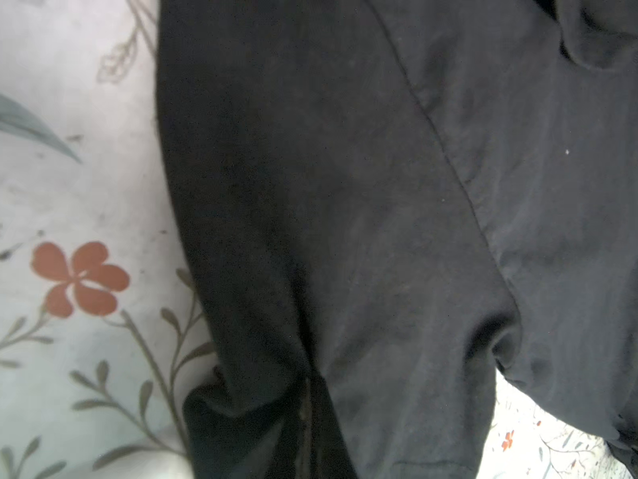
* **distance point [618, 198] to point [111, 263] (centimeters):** 29.0
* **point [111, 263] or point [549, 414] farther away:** point [549, 414]
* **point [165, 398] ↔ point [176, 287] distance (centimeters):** 3.2
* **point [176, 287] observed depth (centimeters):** 7.5
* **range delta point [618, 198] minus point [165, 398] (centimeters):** 11.4
